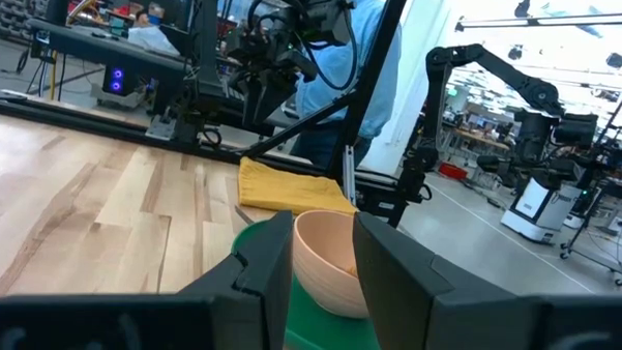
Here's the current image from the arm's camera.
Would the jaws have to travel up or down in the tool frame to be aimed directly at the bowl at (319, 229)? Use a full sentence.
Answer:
In gripper coordinates, pointing straight at the bowl at (319, 229) requires the gripper to move down.
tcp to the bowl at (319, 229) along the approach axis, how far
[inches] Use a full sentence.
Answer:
The approach-axis offset between the TCP and the bowl at (319, 229) is 10.7in.
